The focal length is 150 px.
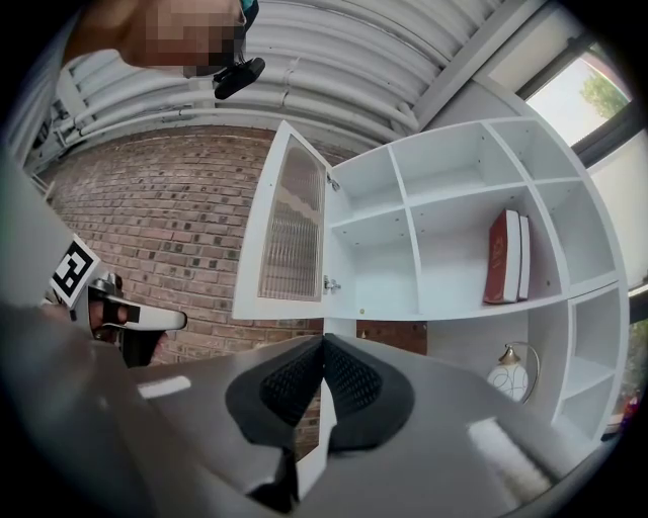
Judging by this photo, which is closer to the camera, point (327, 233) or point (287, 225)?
point (287, 225)

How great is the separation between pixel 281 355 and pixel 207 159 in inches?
48.19

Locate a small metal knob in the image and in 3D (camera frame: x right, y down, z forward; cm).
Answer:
(330, 286), at (2.4, 9.4, 50.4)

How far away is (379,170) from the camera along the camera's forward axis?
61.8 cm

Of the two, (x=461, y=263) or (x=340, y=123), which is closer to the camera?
(x=461, y=263)

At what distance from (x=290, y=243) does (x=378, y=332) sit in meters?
0.72

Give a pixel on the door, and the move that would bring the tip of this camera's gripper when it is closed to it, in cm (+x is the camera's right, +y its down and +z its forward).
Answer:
(289, 229), offset (-8.5, -13.2, 29.5)

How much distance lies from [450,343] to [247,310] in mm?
1104

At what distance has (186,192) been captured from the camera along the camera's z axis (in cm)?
66.5

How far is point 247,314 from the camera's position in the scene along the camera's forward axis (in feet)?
0.89

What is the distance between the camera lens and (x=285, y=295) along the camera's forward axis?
0.36 m

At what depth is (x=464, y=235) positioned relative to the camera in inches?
18.45

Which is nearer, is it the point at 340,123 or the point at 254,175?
the point at 254,175

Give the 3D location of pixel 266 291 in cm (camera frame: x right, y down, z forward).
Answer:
(-12.3, 7.2, 31.8)

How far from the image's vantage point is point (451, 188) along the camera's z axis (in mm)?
538

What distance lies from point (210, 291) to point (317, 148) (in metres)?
1.21

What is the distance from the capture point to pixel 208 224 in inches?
26.25

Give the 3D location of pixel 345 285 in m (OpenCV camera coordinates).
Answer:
(0.090, 0.110, 0.607)

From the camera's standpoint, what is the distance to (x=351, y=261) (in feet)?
2.24
